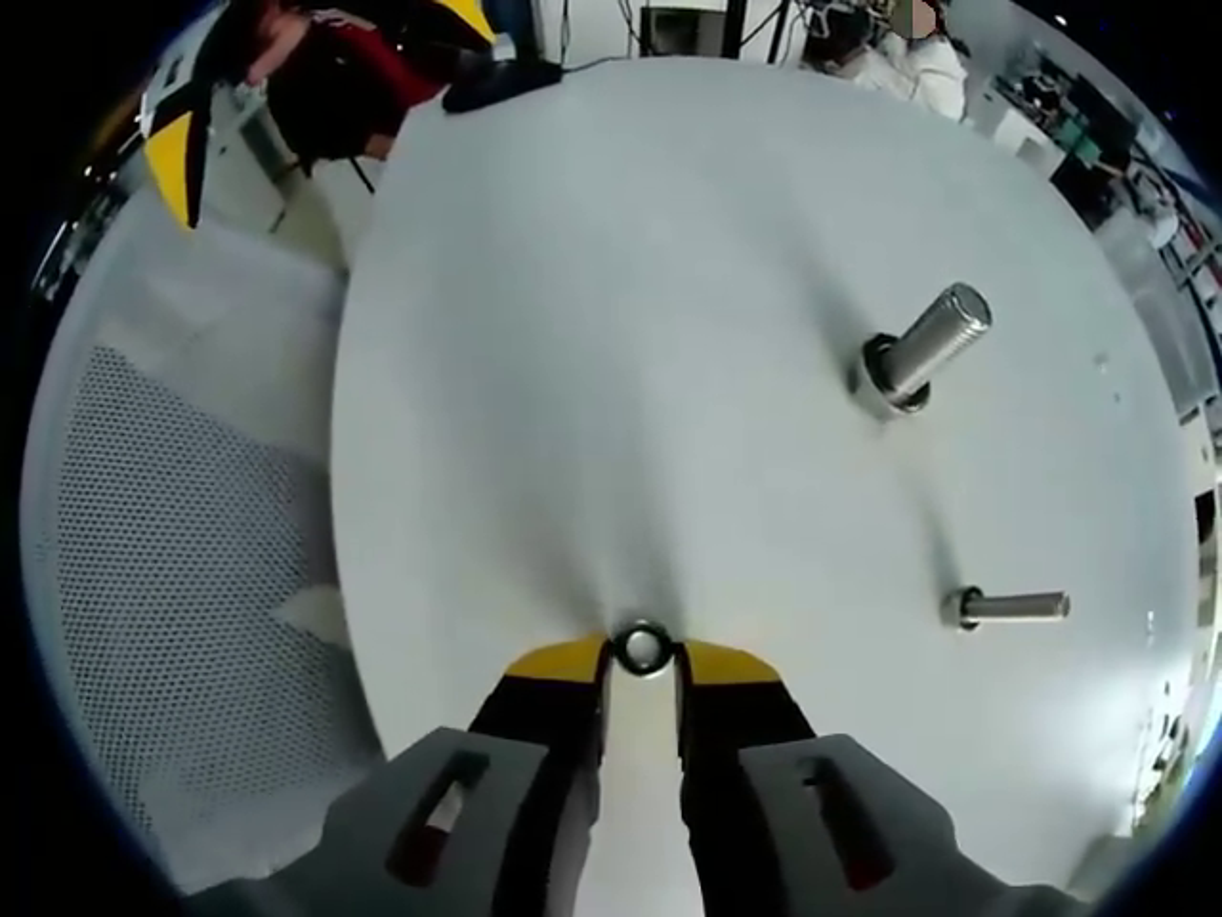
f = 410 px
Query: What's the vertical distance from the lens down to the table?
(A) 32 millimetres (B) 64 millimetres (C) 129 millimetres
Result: C
